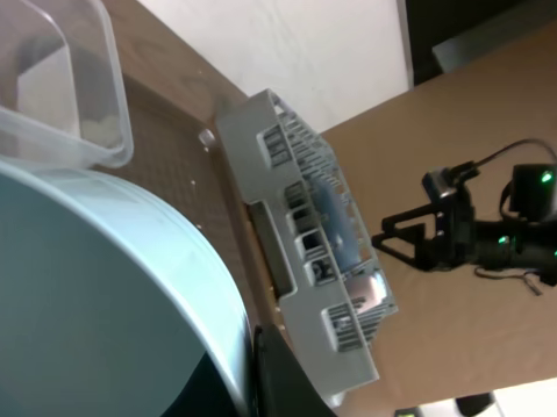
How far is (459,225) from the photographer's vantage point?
1.409 ft

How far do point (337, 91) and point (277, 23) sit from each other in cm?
35.2

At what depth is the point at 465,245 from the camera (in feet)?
1.414

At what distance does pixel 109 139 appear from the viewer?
0.206m

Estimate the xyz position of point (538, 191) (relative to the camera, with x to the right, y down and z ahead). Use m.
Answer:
(0.294, -0.020, 0.449)

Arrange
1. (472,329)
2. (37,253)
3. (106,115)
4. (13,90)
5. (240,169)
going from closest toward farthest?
(37,253) < (106,115) < (13,90) < (240,169) < (472,329)

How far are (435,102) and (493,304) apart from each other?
0.562m

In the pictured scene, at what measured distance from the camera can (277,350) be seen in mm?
76

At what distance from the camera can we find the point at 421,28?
3.006 ft

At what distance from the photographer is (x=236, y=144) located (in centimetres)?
60.7

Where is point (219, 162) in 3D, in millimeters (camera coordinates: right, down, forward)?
(-88, -68, 550)

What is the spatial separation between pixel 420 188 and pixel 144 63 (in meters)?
0.842

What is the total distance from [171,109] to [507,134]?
91.3 centimetres

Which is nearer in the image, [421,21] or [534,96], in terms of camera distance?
[421,21]

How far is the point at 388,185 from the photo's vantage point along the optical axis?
1117 mm

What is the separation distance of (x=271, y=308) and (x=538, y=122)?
88.3cm

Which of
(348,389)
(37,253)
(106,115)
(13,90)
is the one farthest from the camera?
(348,389)

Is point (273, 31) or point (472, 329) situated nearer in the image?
point (273, 31)

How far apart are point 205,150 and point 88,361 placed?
43.4cm

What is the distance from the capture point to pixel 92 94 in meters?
0.220

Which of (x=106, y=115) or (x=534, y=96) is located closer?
(x=106, y=115)

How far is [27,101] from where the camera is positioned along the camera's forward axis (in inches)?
9.49

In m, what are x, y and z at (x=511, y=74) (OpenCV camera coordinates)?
(0.605, -0.350, 1.030)
